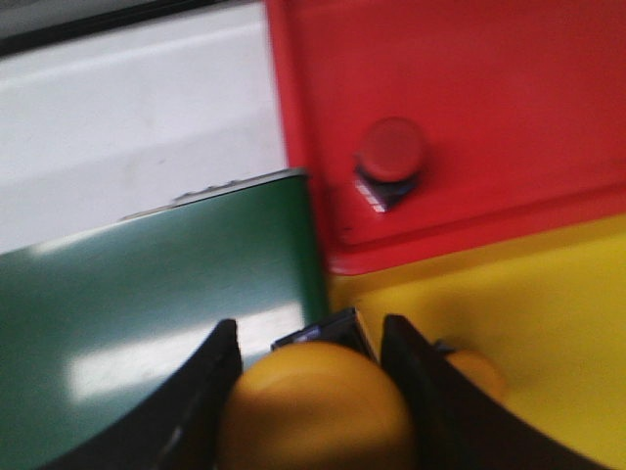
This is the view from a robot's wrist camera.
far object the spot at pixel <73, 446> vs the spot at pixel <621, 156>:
The spot at pixel <621, 156>.
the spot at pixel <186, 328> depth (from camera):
271 millimeters.
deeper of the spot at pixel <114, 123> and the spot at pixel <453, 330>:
The spot at pixel <114, 123>.
